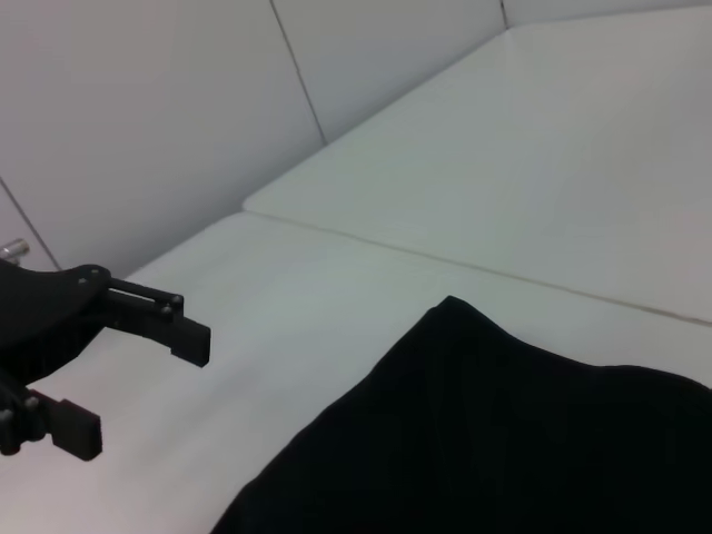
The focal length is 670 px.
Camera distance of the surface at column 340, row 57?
94.3 centimeters
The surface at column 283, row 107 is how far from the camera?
91.4 centimeters
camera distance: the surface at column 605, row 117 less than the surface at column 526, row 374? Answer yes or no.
no
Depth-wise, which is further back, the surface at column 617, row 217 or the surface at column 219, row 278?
the surface at column 219, row 278
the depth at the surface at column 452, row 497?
35.5 centimeters
